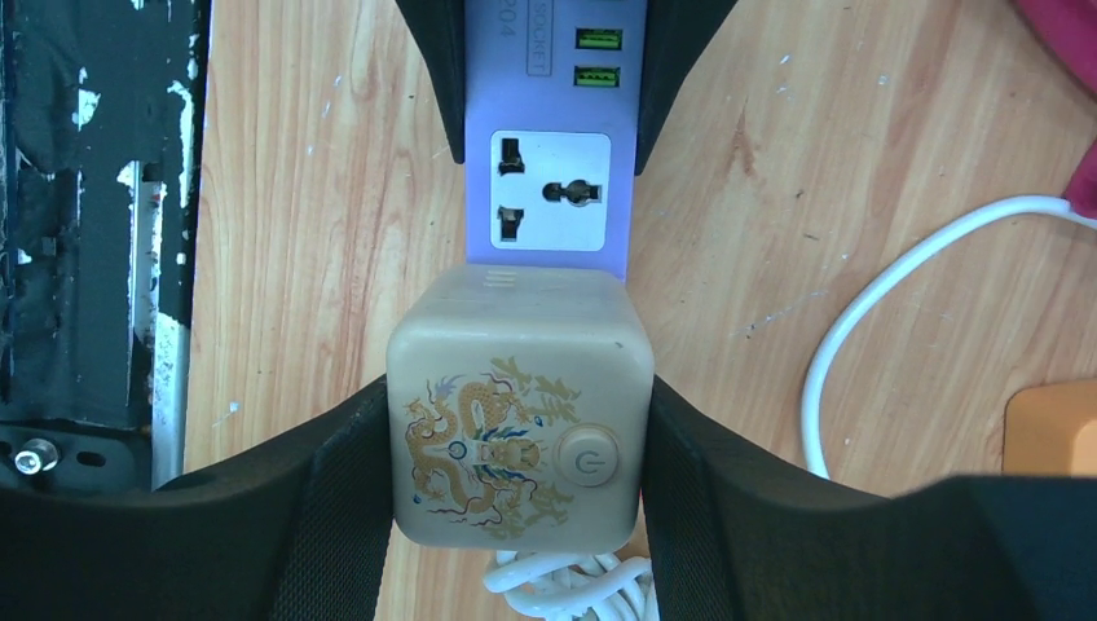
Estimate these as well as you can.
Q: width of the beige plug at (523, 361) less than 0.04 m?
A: No.
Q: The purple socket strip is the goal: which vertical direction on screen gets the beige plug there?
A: up
